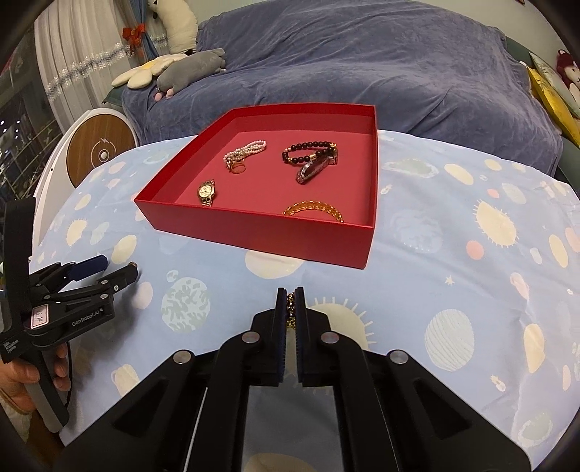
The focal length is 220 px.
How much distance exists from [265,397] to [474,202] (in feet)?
0.933

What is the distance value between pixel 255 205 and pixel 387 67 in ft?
2.927

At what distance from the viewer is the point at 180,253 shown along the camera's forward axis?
0.206m

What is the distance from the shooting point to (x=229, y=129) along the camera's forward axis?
1.126 ft

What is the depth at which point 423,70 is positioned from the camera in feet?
2.094

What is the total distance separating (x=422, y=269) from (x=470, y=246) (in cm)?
6.4

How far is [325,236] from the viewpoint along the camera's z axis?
0.491 ft

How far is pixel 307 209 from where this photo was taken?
8.58 inches

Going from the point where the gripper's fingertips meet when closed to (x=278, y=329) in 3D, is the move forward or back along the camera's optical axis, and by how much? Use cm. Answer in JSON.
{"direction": "back", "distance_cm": 4.3}

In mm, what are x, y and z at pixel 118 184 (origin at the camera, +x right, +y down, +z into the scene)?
(-350, -104, 347)

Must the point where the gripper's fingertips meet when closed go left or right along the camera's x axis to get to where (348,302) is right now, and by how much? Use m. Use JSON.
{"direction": "right", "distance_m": 0.042}

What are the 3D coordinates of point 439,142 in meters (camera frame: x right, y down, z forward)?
(0.244, -0.152, 0.284)

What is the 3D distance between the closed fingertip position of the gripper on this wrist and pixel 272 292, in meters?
0.042

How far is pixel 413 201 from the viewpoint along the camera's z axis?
0.205m

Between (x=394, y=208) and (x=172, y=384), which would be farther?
(x=394, y=208)

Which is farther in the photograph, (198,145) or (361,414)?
(198,145)

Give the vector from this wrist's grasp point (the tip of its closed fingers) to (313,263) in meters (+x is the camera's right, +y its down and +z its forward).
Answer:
(0.018, -0.014, 0.050)

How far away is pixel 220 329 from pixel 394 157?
0.274m

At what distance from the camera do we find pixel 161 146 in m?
0.419

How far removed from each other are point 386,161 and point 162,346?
31.0 centimetres

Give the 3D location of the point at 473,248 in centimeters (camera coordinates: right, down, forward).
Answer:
(17.5, 1.2, 15.9)

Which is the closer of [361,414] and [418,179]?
[361,414]

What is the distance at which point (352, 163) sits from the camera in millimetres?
260

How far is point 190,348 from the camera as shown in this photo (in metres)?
0.144

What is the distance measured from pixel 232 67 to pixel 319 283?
1.388 m

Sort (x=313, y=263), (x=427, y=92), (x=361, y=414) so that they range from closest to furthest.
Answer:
(x=361, y=414)
(x=313, y=263)
(x=427, y=92)

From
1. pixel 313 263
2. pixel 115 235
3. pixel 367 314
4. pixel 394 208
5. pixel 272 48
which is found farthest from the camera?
pixel 272 48
